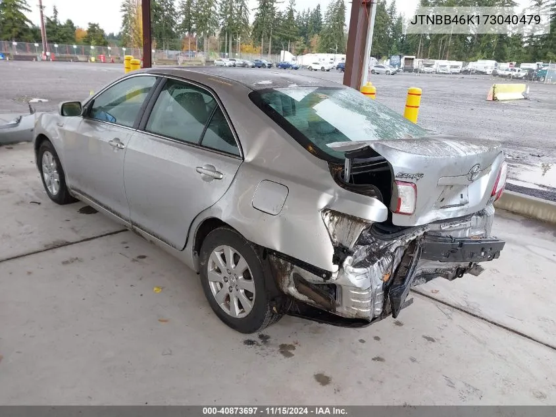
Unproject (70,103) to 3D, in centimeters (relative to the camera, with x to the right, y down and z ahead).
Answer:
(-194, -99, 406)

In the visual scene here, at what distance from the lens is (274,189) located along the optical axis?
243 centimetres

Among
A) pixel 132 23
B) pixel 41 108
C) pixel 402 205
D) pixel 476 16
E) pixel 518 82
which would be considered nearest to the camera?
pixel 402 205

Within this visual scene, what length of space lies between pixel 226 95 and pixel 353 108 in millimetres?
950

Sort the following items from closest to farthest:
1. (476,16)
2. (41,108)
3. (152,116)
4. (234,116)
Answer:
(234,116), (152,116), (41,108), (476,16)

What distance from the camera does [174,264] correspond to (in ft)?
12.2

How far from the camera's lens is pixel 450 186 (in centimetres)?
240

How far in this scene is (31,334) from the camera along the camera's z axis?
106 inches

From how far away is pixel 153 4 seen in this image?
235 ft

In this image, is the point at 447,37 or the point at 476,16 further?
the point at 447,37

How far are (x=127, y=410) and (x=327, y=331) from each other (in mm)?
1371

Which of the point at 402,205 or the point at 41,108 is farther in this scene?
the point at 41,108

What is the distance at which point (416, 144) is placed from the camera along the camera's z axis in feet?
7.72

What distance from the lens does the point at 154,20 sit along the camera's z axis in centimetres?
7338

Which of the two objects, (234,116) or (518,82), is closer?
(234,116)

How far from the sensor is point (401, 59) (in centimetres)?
6731

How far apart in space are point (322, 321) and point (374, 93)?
520 cm

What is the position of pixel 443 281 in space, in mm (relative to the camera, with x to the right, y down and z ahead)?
(1456, 641, 3807)

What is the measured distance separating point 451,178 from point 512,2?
61840mm

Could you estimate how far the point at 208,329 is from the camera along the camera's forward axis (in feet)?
9.48

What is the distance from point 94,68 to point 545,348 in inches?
1438

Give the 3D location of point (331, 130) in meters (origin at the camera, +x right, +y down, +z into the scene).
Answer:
(0.34, -0.50, 2.75)

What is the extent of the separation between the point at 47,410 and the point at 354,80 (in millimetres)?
6677
